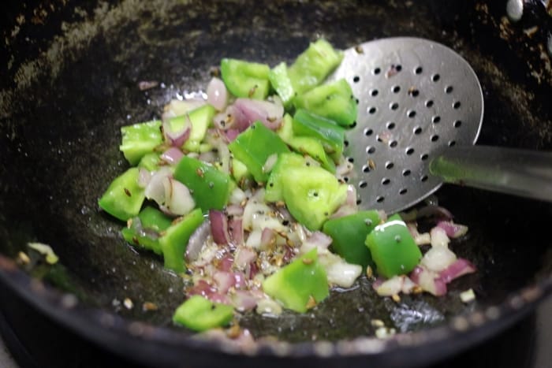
Q: Which is the far one, the white onion piece at column 261, row 112 or the green vegetable chunk at column 299, row 283?
A: the white onion piece
Q: What's the straight distance from the perforated spoon head at column 407, row 116 over to the green pepper strip at column 393, row 247? I need it in mm.
A: approx. 88 mm
Q: Straight-line distance, the white onion piece at column 261, row 112 to the green vegetable chunk at column 299, row 283? I need it in mm.
A: approx. 110 mm
Q: Give me the range from the camera to the perforated spoon head at column 407, row 116. I need it in mm.
A: approx. 501 mm
Q: dist the surface at column 487, row 216 to the surface at column 266, row 238? I need it in mm.
A: approx. 110 mm
Q: Range to the green pepper strip at column 393, row 247? I need it in mm.
A: approx. 446 mm
